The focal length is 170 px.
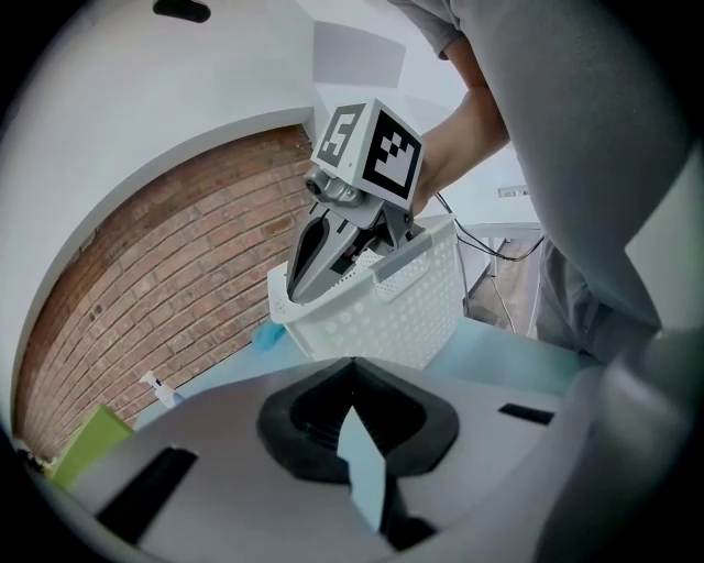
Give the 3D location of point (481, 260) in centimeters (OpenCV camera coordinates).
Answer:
(121.3, -17.5, 134.4)

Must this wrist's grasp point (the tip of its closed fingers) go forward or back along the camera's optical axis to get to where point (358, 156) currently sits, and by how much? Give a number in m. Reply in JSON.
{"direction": "back", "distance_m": 0.020}

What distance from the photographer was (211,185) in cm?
40.1

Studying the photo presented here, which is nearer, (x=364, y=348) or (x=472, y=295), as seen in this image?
(x=364, y=348)

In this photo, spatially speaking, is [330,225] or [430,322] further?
[430,322]

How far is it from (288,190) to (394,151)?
556mm

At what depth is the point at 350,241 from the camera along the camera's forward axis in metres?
0.14

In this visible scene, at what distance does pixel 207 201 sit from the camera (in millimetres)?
404

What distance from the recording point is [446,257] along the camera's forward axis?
0.20 metres

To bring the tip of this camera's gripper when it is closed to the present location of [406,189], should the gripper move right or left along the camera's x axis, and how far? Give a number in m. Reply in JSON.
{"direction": "right", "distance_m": 0.035}

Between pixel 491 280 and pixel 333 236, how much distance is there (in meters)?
1.91

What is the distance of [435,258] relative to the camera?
18.6cm

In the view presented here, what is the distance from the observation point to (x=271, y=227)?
1.728 feet

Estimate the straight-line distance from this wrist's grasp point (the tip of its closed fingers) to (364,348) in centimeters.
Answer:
5.2

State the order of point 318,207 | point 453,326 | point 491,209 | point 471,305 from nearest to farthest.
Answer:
point 318,207
point 453,326
point 491,209
point 471,305

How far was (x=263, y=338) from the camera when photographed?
46.2 centimetres

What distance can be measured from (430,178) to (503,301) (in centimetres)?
162.9

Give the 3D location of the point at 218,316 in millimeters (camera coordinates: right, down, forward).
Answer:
(-465, 130, 469)

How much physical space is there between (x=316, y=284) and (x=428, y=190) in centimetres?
15.1

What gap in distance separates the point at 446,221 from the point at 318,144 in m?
0.16

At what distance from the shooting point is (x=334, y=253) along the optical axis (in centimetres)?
14.0

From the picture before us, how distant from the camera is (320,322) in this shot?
0.417 feet

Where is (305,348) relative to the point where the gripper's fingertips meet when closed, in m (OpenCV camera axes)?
(-0.048, 0.004, 0.017)

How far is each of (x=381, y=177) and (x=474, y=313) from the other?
149.5 centimetres

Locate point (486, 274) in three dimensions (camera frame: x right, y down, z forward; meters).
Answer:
(1.441, -0.043, 1.513)

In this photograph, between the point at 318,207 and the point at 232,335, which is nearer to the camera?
the point at 318,207

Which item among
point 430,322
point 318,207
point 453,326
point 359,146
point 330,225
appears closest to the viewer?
point 359,146
